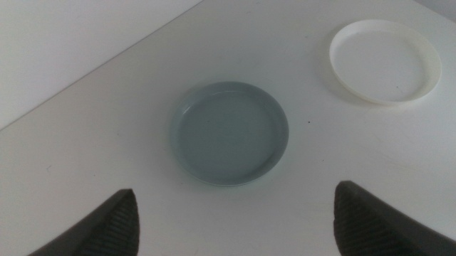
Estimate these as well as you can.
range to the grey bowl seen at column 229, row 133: 52.8 centimeters.
